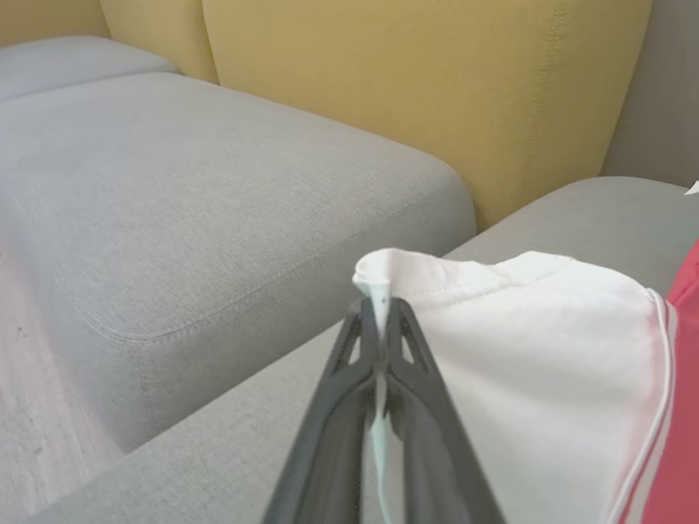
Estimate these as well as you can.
Q: How far is the point at (80, 68) from me, looking through this camera? In cm, please. Roughly is fine.
A: Roughly 141 cm from the viewpoint.
Q: How far do you reckon the point at (57, 39) is from the point at (513, 79)? In cm, please. Roughly is fine.
A: I'd say 216 cm.
Q: Verify: the point at (57, 39) has smaller depth from the camera than the point at (513, 79).
A: No
Q: How far off is the point at (93, 320) from whoever took this picture? In cm, please. Roughly is fine.
A: Around 41 cm.
Q: Looking at this photo, what's the depth of the point at (500, 232)? In cm, please. Roughly is fine.
A: About 44 cm from the camera.
Q: Of the two, the point at (302, 175) and the point at (79, 98), which one is farther back?
A: The point at (79, 98) is further.
